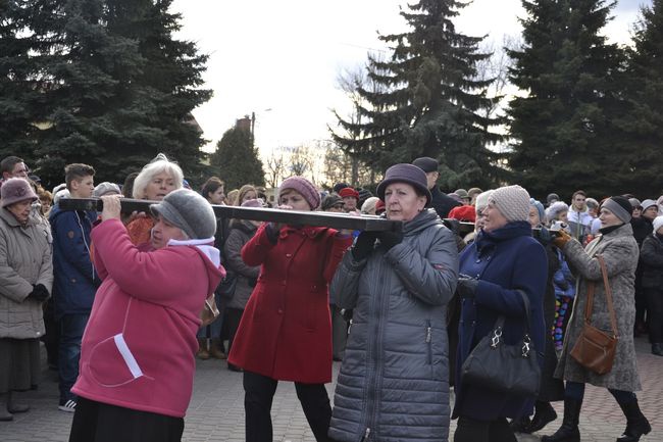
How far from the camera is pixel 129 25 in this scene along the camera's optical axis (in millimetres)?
24516

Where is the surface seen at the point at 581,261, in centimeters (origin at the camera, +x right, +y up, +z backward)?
(221, -36, -643)

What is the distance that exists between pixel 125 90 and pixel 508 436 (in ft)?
68.5

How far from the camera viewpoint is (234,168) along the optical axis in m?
43.1

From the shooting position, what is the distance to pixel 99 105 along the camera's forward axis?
74.7 feet

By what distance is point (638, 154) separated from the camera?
1271 inches

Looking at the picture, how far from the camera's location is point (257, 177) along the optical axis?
43.8 meters

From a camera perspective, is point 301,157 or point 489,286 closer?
point 489,286

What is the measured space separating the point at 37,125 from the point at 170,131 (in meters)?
4.35

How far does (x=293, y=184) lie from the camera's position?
5.27 metres

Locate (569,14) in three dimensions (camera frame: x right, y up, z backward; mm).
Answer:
(11088, 9592, -33969)

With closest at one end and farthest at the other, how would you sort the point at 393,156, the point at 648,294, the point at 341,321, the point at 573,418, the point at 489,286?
the point at 489,286
the point at 573,418
the point at 341,321
the point at 648,294
the point at 393,156

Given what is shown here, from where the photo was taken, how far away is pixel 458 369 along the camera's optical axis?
4.99 m

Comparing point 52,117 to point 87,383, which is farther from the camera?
point 52,117

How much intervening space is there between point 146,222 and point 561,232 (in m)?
3.23

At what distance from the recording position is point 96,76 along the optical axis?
22.0m

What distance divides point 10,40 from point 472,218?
19522mm

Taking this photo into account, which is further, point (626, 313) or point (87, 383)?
point (626, 313)

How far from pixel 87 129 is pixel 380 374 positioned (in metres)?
19.1

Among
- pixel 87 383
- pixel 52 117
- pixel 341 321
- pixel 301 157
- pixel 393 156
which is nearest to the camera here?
pixel 87 383

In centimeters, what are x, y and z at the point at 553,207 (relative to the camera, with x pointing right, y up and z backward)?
(304, 18, -999)

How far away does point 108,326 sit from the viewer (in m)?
3.62

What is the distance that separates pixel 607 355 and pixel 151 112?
1905 cm
